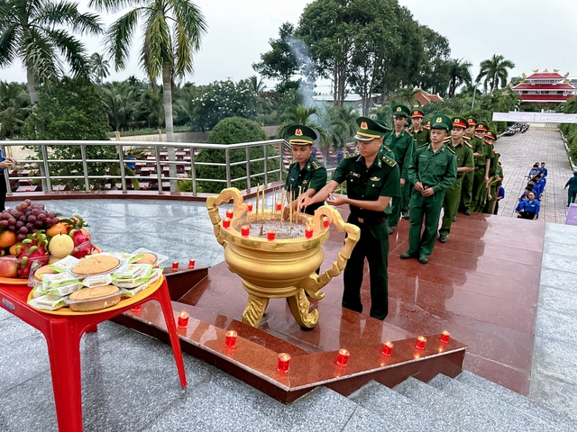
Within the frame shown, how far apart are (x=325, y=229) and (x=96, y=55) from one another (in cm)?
2120

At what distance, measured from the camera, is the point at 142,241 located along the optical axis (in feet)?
14.9

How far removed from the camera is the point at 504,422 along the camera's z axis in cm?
190

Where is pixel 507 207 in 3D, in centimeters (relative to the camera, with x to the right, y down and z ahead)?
(892, -35, 1612)

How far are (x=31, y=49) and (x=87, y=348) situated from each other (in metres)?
12.8

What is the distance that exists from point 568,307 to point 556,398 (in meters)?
1.43

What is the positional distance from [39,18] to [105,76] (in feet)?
26.3

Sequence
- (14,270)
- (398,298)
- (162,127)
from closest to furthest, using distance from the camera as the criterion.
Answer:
(14,270) < (398,298) < (162,127)

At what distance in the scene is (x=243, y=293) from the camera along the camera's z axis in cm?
327

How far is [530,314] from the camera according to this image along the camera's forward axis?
3453 millimetres

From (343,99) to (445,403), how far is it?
32.8m

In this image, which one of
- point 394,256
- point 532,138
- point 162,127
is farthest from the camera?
point 532,138

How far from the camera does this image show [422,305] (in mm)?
3566

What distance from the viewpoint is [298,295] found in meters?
2.59

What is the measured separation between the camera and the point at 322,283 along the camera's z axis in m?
2.52

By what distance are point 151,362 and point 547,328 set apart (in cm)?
311

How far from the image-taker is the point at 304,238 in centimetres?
225

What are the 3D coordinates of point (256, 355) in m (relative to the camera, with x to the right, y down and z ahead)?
(-0.15, 0.67, 1.90)

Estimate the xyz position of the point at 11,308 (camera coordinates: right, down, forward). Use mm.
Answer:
(-1098, 366, 1565)

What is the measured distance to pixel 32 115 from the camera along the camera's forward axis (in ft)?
40.9

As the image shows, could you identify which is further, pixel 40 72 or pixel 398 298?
pixel 40 72

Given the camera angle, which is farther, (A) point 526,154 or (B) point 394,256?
(A) point 526,154

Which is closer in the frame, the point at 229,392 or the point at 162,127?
the point at 229,392
